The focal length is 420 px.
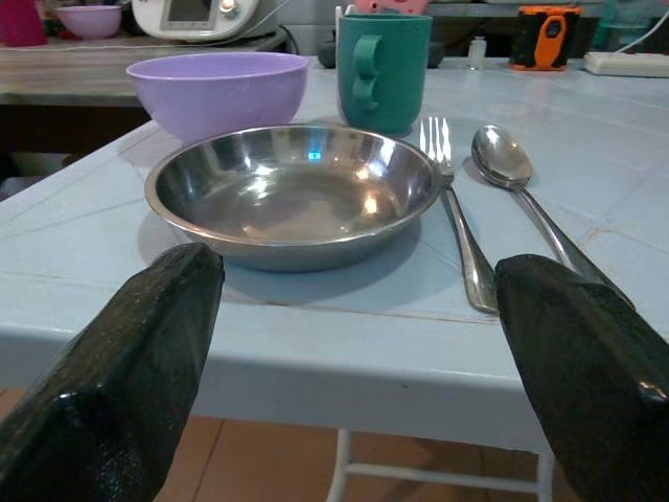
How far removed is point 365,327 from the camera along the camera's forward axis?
0.582 ft

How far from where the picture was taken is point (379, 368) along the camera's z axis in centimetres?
16.0

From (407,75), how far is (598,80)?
42.2cm

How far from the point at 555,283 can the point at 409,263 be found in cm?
13.7

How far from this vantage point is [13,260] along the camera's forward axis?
222 millimetres

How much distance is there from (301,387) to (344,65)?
0.877ft

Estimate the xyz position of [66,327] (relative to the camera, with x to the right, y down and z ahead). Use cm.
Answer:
(-11.4, 3.5, 17.9)

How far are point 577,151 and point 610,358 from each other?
1.152 feet

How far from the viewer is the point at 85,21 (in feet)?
3.082

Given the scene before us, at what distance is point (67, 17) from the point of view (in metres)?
0.937

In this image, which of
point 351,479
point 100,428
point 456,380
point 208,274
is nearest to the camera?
point 100,428

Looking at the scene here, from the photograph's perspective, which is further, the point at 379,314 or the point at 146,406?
the point at 379,314

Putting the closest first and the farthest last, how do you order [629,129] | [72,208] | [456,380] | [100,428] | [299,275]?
[100,428] < [456,380] < [299,275] < [72,208] < [629,129]

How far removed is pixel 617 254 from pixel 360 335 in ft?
0.492

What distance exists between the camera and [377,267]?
0.213m

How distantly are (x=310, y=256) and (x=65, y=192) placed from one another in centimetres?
20.7

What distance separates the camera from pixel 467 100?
1.638 feet

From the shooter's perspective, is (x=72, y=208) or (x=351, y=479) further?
(x=351, y=479)

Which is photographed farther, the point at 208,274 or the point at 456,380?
the point at 456,380

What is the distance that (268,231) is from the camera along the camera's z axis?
0.241 meters

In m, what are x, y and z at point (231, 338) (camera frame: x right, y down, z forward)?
(-0.043, 0.038, 0.173)

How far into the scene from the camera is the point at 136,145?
1.232ft

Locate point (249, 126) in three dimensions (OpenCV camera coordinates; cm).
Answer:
(-6.3, -8.7, 31.0)
